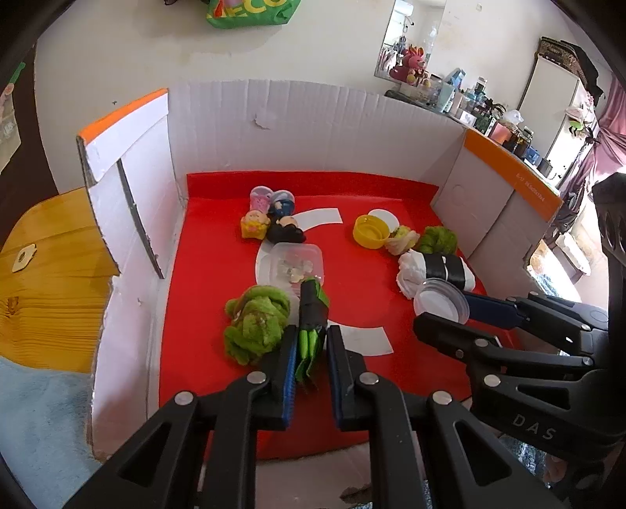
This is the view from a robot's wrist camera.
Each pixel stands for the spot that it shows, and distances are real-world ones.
Now find how far point column 425, row 152 is from point column 281, row 205. Answer: 0.152 metres
At what distance from the camera does point column 302, row 104 appear? Answer: 0.153 metres
Depth reading at point column 269, row 141? Answer: 0.171 metres
the depth at point column 281, row 205? Answer: 0.176 metres
What's the z-distance of point column 314, row 125 from the camera? Answer: 0.168 metres
